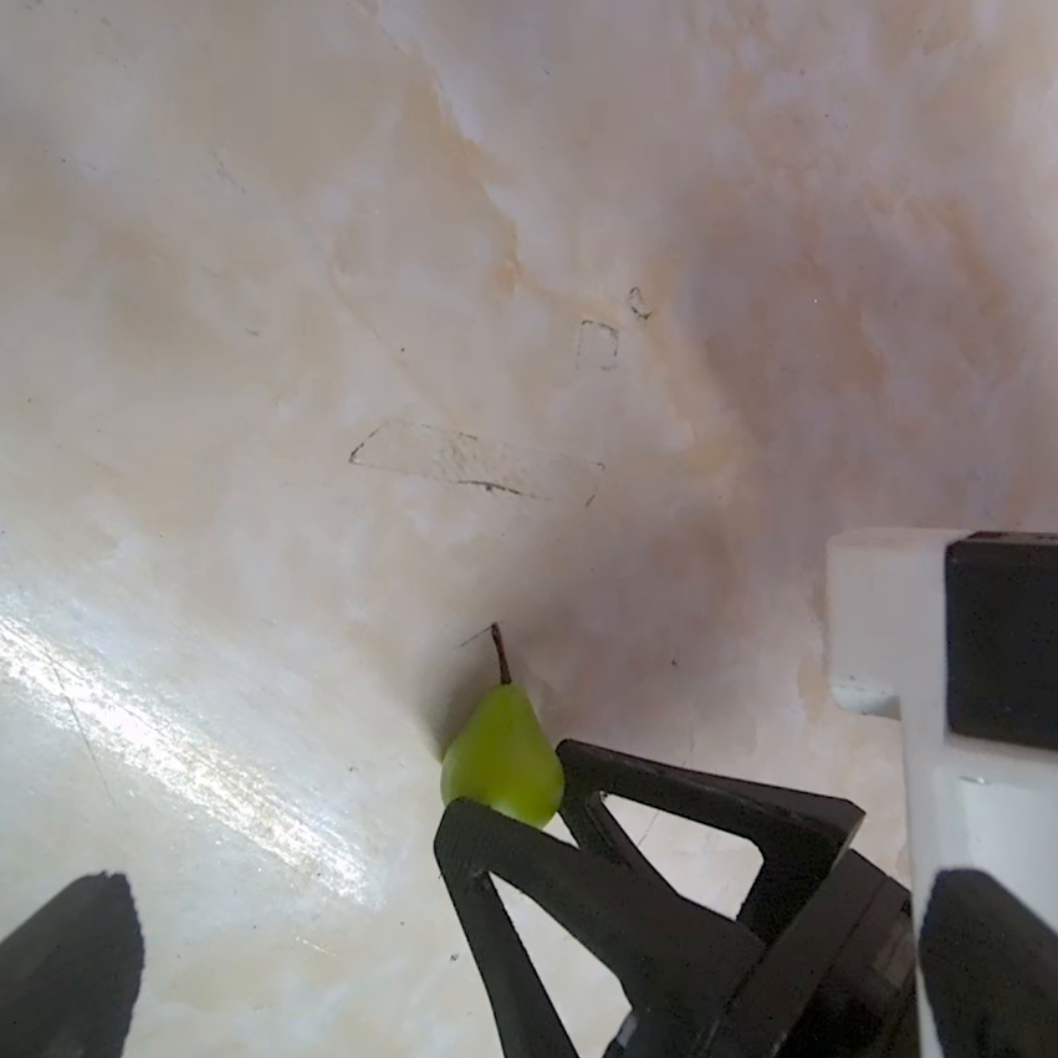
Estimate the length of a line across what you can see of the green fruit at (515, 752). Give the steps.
Actual size ≈ 2.7 cm
Edges: (457, 737), (560, 765)
Size in the image = √((560 - 457)² + (765 - 737)²) = 107 px
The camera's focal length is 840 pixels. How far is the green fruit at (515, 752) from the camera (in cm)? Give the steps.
Depth = focal length · actual size / size in the image = 840 · 2.7 / 107 = 21.2 cm
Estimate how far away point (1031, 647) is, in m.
0.134
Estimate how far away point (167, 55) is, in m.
0.160
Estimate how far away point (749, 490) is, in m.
0.253
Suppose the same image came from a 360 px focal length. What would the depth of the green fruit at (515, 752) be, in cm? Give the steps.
Depth = focal length · actual size / size in the image = 360 · 2.7 / 107 = 9.1 cm
